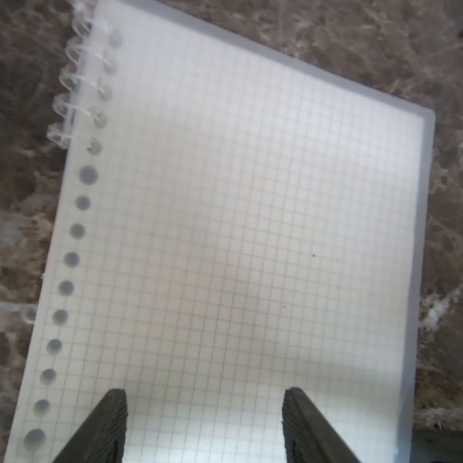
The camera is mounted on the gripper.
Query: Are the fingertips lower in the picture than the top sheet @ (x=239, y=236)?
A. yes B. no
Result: A. yes
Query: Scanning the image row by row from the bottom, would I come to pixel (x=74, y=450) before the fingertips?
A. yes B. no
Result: A. yes
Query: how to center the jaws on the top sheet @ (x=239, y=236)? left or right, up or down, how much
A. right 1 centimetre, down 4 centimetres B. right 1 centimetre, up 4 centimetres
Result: B. right 1 centimetre, up 4 centimetres
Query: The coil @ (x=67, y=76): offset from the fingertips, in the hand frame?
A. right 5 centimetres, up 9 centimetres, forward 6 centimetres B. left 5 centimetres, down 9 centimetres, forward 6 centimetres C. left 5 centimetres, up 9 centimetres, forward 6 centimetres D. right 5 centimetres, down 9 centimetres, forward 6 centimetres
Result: C. left 5 centimetres, up 9 centimetres, forward 6 centimetres
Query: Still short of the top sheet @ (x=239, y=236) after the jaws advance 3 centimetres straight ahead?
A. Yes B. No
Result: A. Yes
